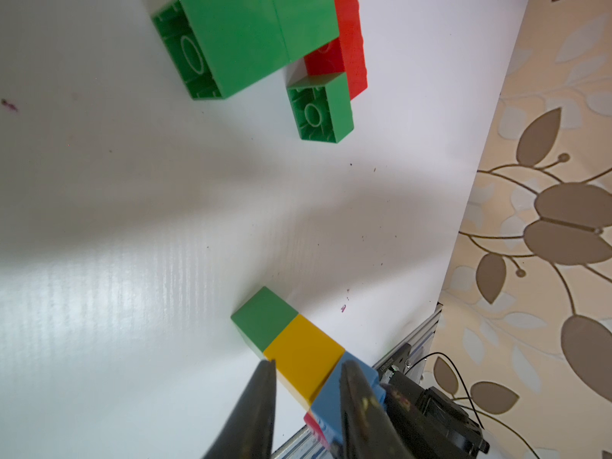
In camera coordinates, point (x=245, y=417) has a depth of 6.7 cm.
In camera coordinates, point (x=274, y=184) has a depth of 16.8 cm.
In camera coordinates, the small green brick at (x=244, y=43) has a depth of 10.0 cm.
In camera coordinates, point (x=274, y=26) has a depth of 10.6 cm.
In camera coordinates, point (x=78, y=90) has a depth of 9.4 cm.
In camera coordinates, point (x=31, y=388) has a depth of 10.8 cm.
